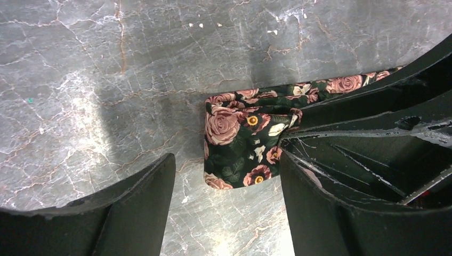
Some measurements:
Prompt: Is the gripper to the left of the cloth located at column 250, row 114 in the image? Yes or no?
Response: Yes.

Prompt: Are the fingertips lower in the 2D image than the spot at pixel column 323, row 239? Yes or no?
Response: No.

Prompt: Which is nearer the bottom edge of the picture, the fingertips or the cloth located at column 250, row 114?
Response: The fingertips.

